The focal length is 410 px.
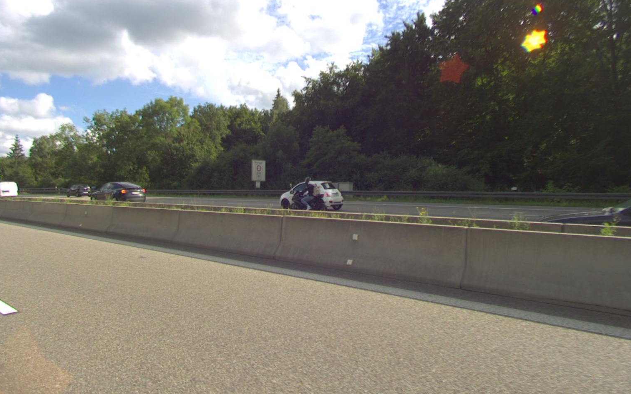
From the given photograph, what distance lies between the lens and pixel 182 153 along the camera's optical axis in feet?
188

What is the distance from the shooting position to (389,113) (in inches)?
1829

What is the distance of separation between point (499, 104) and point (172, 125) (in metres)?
42.6

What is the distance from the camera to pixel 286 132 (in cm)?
4399

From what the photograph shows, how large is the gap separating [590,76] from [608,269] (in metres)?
31.0

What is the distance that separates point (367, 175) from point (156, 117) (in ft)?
125

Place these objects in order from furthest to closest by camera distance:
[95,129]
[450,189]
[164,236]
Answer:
1. [95,129]
2. [450,189]
3. [164,236]

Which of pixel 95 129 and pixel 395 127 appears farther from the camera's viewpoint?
pixel 95 129

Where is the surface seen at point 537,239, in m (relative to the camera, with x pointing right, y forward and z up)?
(2.77, 5.38, -0.51)

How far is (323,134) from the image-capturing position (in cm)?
3978

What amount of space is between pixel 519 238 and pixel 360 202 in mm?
14224

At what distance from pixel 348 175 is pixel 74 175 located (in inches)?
2221

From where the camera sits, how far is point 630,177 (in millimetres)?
33233

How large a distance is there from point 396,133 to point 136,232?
35.5 m

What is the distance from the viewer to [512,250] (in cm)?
561

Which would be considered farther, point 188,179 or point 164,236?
point 188,179

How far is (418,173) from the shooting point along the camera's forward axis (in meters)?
34.2

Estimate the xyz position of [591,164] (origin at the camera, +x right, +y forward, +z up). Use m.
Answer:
(19.56, 30.60, 2.30)

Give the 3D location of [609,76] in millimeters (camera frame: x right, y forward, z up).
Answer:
(23605, 34390, 9505)

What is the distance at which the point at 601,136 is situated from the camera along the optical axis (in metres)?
34.9

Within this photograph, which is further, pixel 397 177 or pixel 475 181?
pixel 397 177

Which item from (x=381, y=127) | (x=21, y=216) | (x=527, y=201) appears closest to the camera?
(x=21, y=216)

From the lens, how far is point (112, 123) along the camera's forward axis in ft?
246
